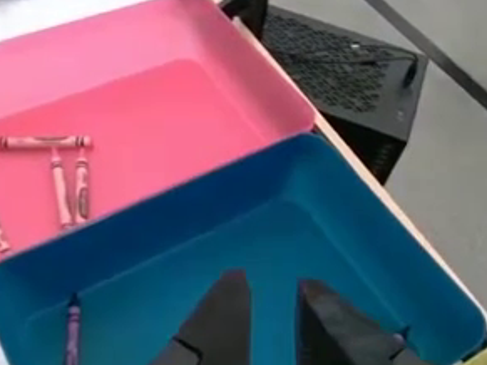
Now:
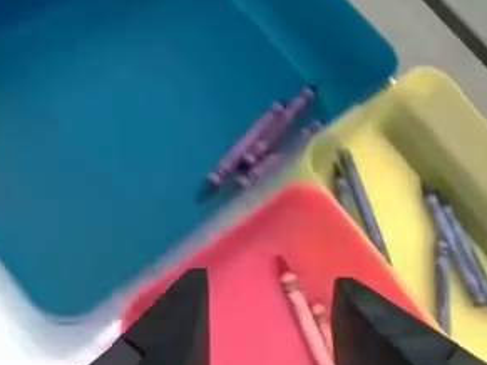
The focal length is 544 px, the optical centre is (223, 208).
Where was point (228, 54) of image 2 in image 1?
hidden
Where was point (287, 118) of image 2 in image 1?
hidden
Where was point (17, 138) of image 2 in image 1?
out of view
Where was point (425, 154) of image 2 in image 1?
out of view
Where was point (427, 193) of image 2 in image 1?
out of view
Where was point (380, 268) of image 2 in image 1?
out of view
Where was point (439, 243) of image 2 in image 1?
out of view
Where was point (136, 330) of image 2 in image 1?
on the gripper
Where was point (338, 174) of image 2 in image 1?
out of view
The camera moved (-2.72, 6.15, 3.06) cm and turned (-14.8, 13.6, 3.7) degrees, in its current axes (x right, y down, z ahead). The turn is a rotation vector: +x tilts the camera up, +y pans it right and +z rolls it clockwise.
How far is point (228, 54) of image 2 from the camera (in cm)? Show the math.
In image 1: hidden, so can't triangulate
Depth by eye ≈ 37.6 cm
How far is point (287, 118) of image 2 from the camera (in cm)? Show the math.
In image 1: hidden, so can't triangulate
Depth by eye ≈ 35.6 cm
